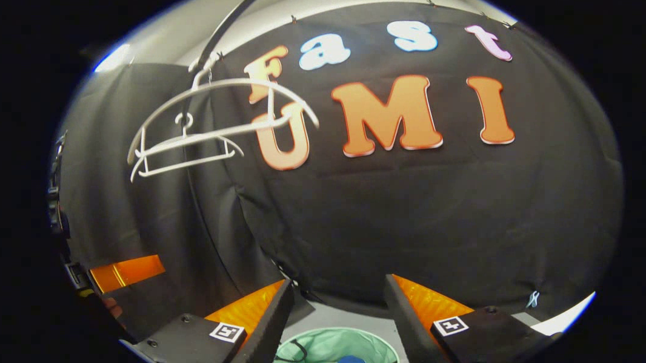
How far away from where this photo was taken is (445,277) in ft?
2.33

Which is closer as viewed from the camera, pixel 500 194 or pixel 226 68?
pixel 500 194

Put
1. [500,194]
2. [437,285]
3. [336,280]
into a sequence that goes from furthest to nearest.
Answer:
[336,280] > [437,285] > [500,194]

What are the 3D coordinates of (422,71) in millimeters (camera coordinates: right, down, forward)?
(347, -471, 531)

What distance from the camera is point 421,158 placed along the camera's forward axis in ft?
2.11

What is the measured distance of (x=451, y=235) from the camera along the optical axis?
0.66 meters

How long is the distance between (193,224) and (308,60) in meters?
1.07

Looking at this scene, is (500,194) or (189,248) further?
(189,248)

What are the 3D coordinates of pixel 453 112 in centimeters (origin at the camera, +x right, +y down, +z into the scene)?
(45.2, -29.3, 53.3)

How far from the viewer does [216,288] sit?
83.5 cm

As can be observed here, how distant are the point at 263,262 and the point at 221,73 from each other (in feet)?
4.44

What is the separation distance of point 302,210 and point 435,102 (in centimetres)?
81.2

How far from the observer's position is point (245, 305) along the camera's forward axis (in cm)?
9.3

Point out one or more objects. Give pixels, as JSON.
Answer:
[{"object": "pale green laundry hamper", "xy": [319, 345]}, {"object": "rail", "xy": [228, 25]}, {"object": "pale floor", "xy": [337, 315]}]

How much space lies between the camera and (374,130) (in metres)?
0.69

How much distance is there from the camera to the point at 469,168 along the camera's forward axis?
0.56 metres

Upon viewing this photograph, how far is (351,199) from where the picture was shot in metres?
0.82

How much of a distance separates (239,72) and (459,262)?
1.55 m
